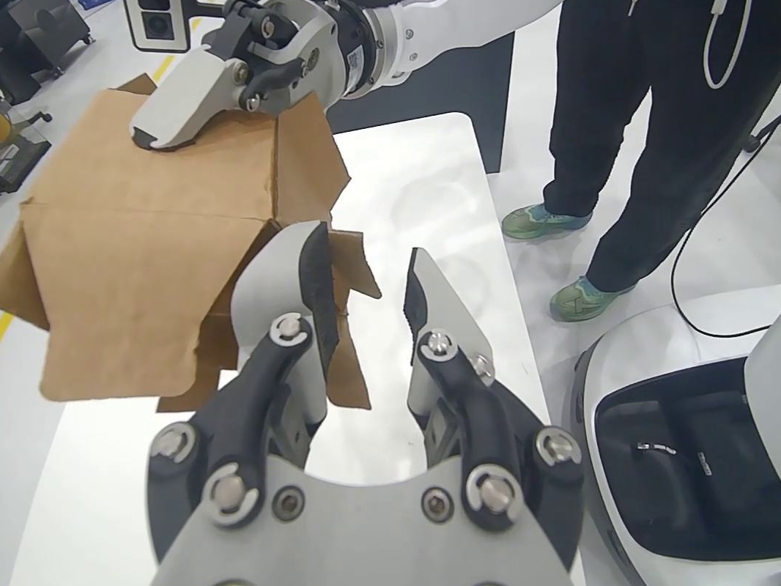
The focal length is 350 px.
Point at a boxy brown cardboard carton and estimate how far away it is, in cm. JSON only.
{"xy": [129, 247], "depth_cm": 11.6}
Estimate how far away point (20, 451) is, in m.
1.138
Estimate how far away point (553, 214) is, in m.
1.114
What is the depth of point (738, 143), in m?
0.521
